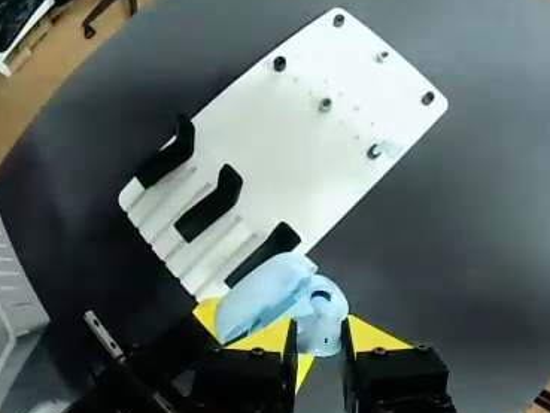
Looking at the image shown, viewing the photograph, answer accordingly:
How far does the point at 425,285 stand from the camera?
0.830 feet

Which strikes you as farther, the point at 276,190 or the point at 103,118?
the point at 103,118

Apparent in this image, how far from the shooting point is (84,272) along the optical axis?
0.281 m

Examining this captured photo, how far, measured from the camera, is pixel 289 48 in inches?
11.08

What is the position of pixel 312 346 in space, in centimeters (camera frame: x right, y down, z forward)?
(1.2, 5.2, 10.8)

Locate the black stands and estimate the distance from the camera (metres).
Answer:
[210, 200], 0.248 metres

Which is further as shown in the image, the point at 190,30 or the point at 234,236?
the point at 190,30

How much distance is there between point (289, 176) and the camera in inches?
10.50

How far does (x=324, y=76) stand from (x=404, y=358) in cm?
25.9

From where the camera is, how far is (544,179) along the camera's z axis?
0.253 m

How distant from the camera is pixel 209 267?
0.863ft

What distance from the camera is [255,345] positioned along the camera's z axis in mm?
91

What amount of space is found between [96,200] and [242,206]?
15.9 centimetres

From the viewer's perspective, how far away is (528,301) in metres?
0.240

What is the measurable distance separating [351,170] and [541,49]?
33.8 cm

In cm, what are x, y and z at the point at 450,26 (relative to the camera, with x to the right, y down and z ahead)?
(19.4, -21.3, 28.0)

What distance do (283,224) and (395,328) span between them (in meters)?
0.140

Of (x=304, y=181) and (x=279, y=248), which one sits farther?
(x=304, y=181)
